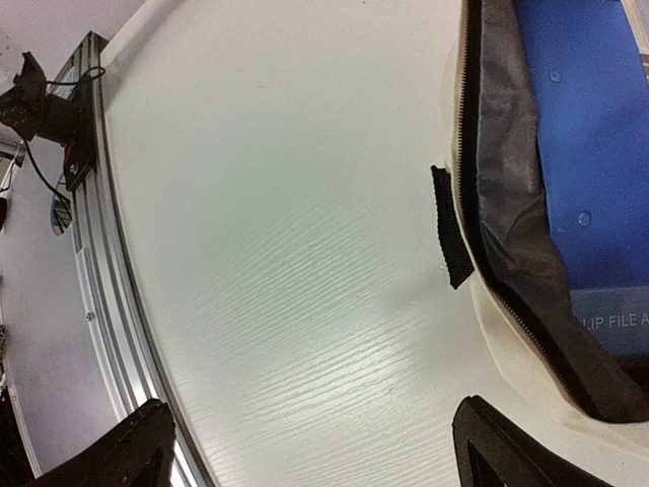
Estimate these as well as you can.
Putting the folder near column 583, row 152 into the spot the metal rail near column 96, row 203 currently occupies means moving it which way in the image, right or left?
Answer: left
If you covered the half of the photo that doesn't show the folder near column 583, row 152, which half would stay visible, right or left?
Answer: right
